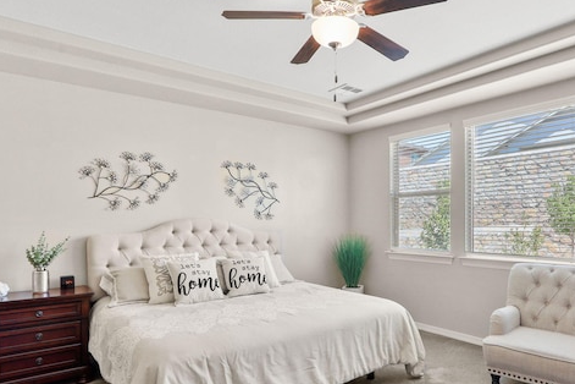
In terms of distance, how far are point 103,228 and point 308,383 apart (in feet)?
7.95

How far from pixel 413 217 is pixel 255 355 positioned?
3.05 meters

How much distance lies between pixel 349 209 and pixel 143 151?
9.26 feet

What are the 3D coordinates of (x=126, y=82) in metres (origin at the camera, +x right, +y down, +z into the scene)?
(-1.38, -0.94, 3.71)

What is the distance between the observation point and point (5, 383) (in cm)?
301

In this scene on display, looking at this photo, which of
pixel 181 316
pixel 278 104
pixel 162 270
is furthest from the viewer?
pixel 278 104

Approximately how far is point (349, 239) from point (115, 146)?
288 cm

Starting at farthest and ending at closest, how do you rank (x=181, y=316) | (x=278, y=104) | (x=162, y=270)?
1. (x=278, y=104)
2. (x=162, y=270)
3. (x=181, y=316)

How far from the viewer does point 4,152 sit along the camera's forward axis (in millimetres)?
3508

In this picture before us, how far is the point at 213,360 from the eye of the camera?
224 cm

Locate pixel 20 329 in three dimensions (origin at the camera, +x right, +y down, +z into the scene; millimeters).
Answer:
(-1941, 1012, 3094)

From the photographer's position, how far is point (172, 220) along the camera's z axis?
419 cm

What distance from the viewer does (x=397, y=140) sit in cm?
501

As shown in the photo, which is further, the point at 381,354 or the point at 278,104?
the point at 278,104

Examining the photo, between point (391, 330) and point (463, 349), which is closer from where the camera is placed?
point (391, 330)

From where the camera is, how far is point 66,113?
12.3ft

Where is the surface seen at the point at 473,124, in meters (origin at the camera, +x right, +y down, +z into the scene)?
(1.95, -0.71, 4.11)

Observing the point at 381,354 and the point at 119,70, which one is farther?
the point at 119,70

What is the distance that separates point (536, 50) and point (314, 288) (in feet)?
9.01

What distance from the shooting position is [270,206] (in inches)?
193

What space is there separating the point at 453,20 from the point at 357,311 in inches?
86.8

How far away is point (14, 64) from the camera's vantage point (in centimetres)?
336

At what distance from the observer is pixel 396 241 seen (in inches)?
197
